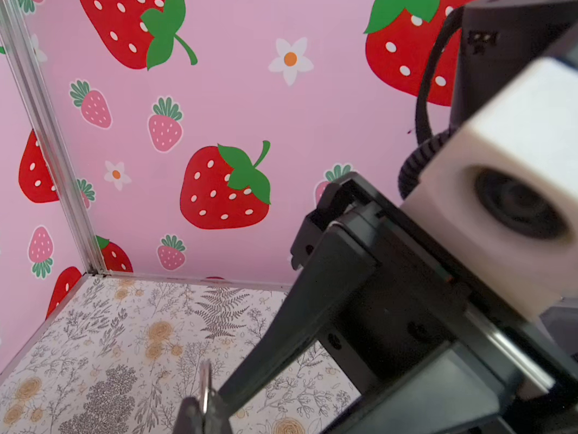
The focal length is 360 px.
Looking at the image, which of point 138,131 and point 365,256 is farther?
point 138,131

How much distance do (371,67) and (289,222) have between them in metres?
0.274

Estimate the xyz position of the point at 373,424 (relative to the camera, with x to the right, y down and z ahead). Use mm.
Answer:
(23, 57, 118)

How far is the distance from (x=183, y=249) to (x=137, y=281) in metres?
0.114

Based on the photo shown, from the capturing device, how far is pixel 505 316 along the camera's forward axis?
142 mm

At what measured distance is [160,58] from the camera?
55.8 cm

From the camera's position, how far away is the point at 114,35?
545 mm

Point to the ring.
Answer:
[206, 387]

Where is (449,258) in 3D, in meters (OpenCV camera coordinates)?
(0.055, 0.014, 0.148)

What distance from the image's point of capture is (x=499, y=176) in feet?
0.285

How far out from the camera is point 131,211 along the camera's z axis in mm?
718

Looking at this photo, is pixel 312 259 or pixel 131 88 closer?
pixel 312 259

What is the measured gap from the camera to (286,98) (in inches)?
22.68

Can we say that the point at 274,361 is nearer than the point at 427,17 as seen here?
Yes

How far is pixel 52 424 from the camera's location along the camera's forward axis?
46.4 cm

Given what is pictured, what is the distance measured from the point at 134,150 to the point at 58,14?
0.247 m

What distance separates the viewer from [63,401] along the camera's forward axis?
49.3 centimetres

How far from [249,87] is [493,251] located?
52.4cm
